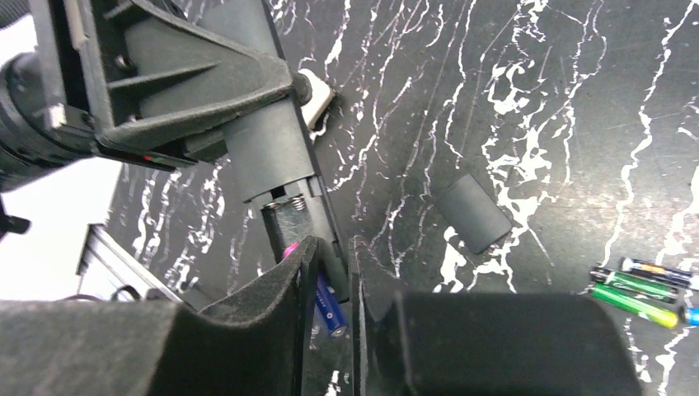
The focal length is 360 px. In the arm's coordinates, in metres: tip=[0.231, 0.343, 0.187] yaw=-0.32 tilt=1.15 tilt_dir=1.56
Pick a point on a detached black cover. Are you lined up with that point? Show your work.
Detached black cover: at (474, 214)
Going straight down, the gripper lands at: (331, 243)
Error right in the image ≈ 0.018 m
Error up in the image ≈ 0.030 m
Image right, in the arm's axes = (cos(yaw), sin(yaw)) = (cos(-0.32), sin(-0.32)) = (0.949, -0.315)
Image up, in the arm's axes = (-sin(yaw), cos(yaw)) = (0.315, 0.949)
Move = error right × image right + error up × image up = 0.018 × (0.949, -0.315) + 0.030 × (0.315, 0.949) = (0.027, 0.023) m
New position = tip + move = (0.231, 0.343) + (0.027, 0.023) = (0.258, 0.366) m
Length of the move = √(0.027² + 0.023²) = 0.035 m
Lined up (within 0.02 m)? 0.035 ≥ 0.02, so no
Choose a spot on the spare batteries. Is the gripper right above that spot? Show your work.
Spare batteries: at (639, 289)
Going straight down, the gripper lands at: (331, 243)
Error right in the image ≈ 0.116 m
Error up in the image ≈ -0.026 m
Image right, in the arm's axes = (cos(yaw), sin(yaw)) = (cos(-0.32), sin(-0.32)) = (0.949, -0.315)
Image up, in the arm's axes = (-sin(yaw), cos(yaw)) = (0.315, 0.949)
Move = error right × image right + error up × image up = 0.116 × (0.949, -0.315) + (-0.026) × (0.315, 0.949) = (0.102, -0.061) m
New position = tip + move = (0.231, 0.343) + (0.102, -0.061) = (0.333, 0.282) m
Length of the move = √(0.102² + (-0.061)²) = 0.119 m
Lined up (within 0.02 m)? 0.119 ≥ 0.02, so no
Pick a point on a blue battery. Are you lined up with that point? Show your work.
Blue battery: at (330, 310)
Going straight down, the gripper lands at: (331, 243)
Error right in the image ≈ 0.003 m
Error up in the image ≈ -0.026 m
Image right, in the arm's axes = (cos(yaw), sin(yaw)) = (cos(-0.32), sin(-0.32)) = (0.949, -0.315)
Image up, in the arm's axes = (-sin(yaw), cos(yaw)) = (0.315, 0.949)
Move = error right × image right + error up × image up = 0.003 × (0.949, -0.315) + (-0.026) × (0.315, 0.949) = (-0.005, -0.026) m
New position = tip + move = (0.231, 0.343) + (-0.005, -0.026) = (0.226, 0.317) m
Length of the move = √((-0.005)² + (-0.026)²) = 0.026 m
Lined up (within 0.02 m)? 0.026 ≥ 0.02, so no
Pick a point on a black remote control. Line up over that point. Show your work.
Black remote control: at (268, 148)
Going straight down, the gripper lands at: (331, 243)
Error right in the image ≈ -0.022 m
Error up in the image ≈ 0.041 m
Image right, in the arm's axes = (cos(yaw), sin(yaw)) = (cos(-0.32), sin(-0.32)) = (0.949, -0.315)
Image up, in the arm's axes = (-sin(yaw), cos(yaw)) = (0.315, 0.949)
Move = error right × image right + error up × image up = -0.022 × (0.949, -0.315) + 0.041 × (0.315, 0.949) = (-0.008, 0.046) m
New position = tip + move = (0.231, 0.343) + (-0.008, 0.046) = (0.223, 0.389) m
Length of the move = √((-0.008)² + 0.046²) = 0.047 m
Lined up before the move (within 0.02 m)? 0.047 ≥ 0.02, so no
